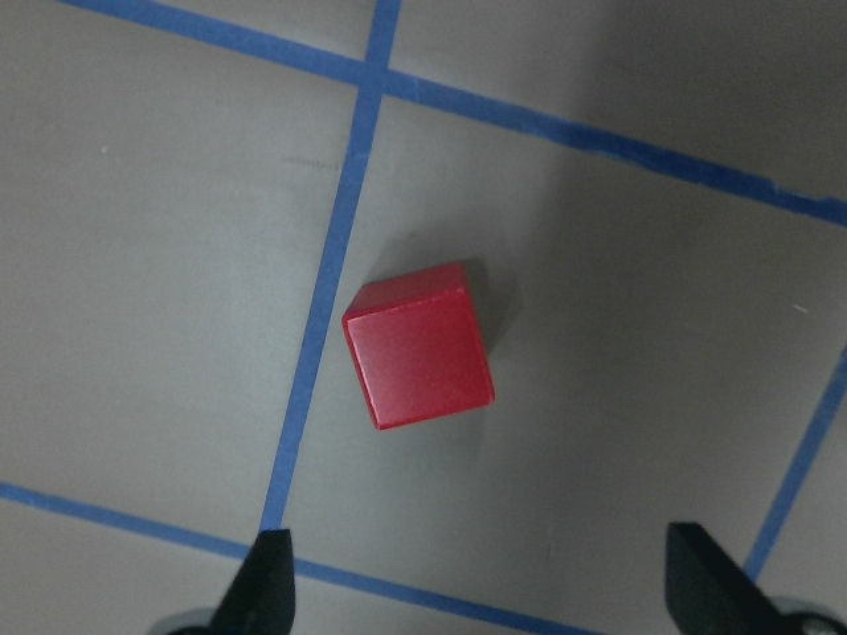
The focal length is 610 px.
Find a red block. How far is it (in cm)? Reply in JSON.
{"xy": [410, 324], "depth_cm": 22.7}
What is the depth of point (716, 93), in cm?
24.7
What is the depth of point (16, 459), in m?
0.302
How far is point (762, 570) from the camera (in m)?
0.309
